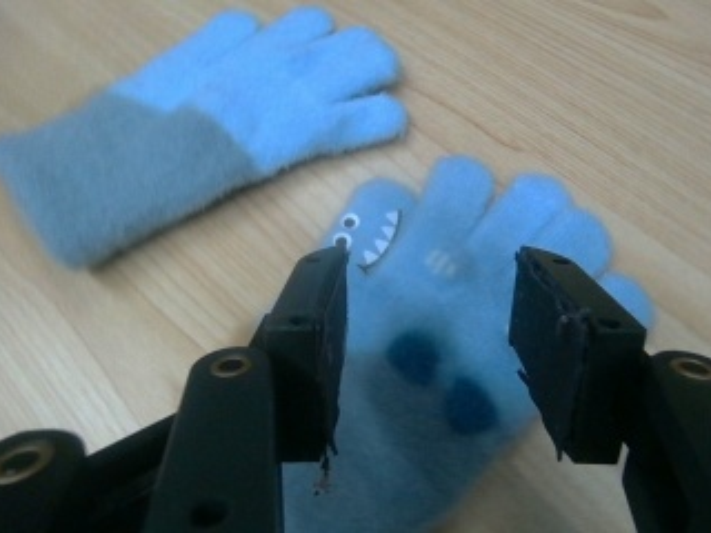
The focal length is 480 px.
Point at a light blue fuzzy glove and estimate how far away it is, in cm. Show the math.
Pixel: (258, 98)
Opposite edges: (14, 199), (385, 43)
Size in pixels = √((385 - 14)² + (199 - 43)²) = 402 px
True size ≈ 12.7 cm
Depth = focal length · true size / size in pixels = 480 · 12.7 / 402 = 15.2 cm
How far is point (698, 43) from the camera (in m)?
0.183
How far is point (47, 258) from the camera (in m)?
0.147
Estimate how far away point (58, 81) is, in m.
0.179
